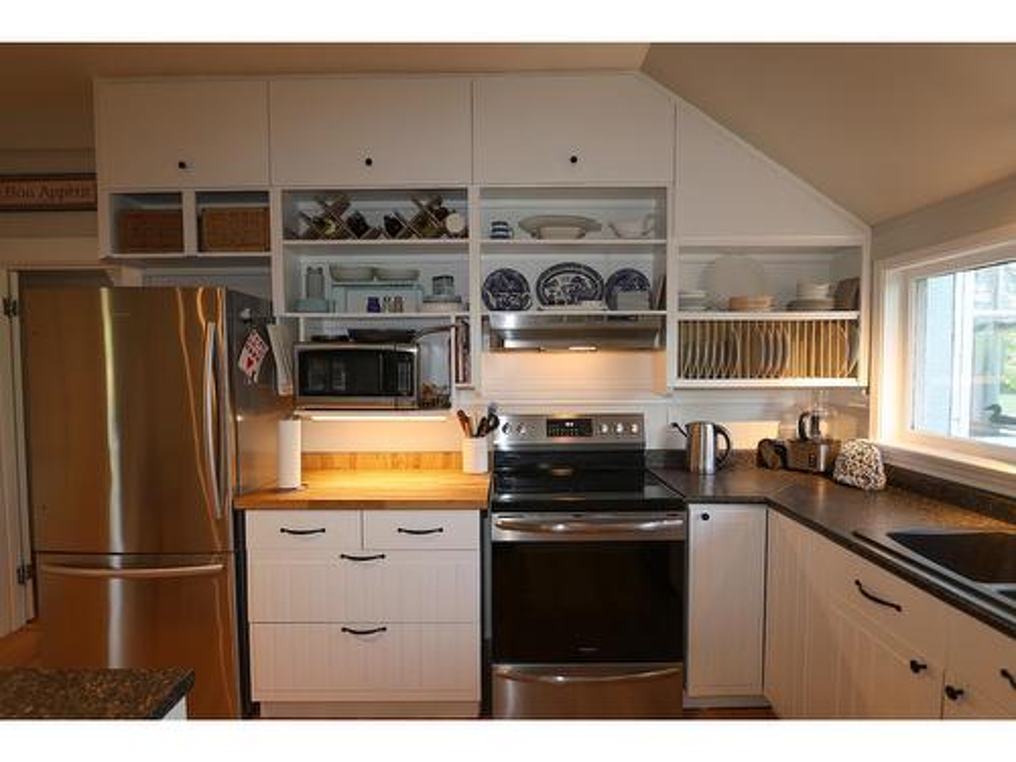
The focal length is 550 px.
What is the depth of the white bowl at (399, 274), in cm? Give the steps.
Edge pixels: (374, 273), (419, 275)
Real size ~ 20.9 cm
Size in the image = sqrt((419 - 374)**2 + (275 - 273)**2) = 45 px
Distance from the camera = focal length * real size / size in the image = 550 * 20.9 / 45 = 255.4 cm
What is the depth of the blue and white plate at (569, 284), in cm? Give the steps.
Edge pixels: (535, 285), (604, 285)
Real size ~ 32.8 cm
Size in the image = 604 - 535 = 69 px
Distance from the camera = focal length * real size / size in the image = 550 * 32.8 / 69 = 261.4 cm
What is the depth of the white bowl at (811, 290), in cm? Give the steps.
Edge pixels: (796, 290), (830, 290)
Real size ~ 15.1 cm
Size in the image = 830 - 796 = 34 px
Distance from the camera = focal length * real size / size in the image = 550 * 15.1 / 34 = 244.3 cm
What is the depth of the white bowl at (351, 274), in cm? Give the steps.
Edge pixels: (329, 272), (374, 274)
Real size ~ 20.4 cm
Size in the image = sqrt((374 - 329)**2 + (274 - 272)**2) = 45 px
Distance from the camera = focal length * real size / size in the image = 550 * 20.4 / 45 = 249.3 cm
